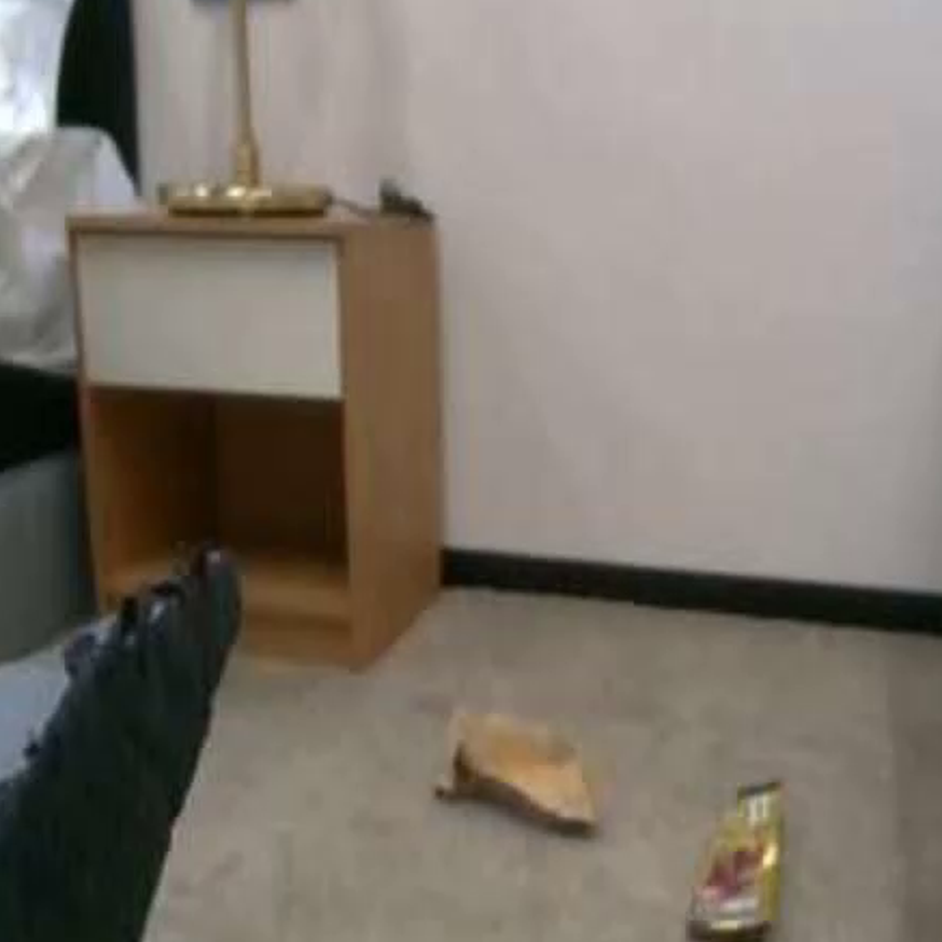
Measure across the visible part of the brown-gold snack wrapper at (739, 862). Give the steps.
Actual span ≈ 7.4 cm
Endpoints: (703, 860), (780, 866)
Span in pixels = sqrt((780 - 703)^2 + (866 - 860)^2) = 77 px
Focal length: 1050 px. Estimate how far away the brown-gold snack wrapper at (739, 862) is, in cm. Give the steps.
Depth = focal length * actual span / span in pixels = 1050 * 7.4 / 77 = 100.9 cm
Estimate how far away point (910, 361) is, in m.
1.489
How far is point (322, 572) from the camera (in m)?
1.481
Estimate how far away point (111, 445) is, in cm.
144.3
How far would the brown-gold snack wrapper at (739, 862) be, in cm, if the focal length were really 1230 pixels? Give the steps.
Depth = focal length * actual span / span in pixels = 1230 * 7.4 / 77 = 118.2 cm
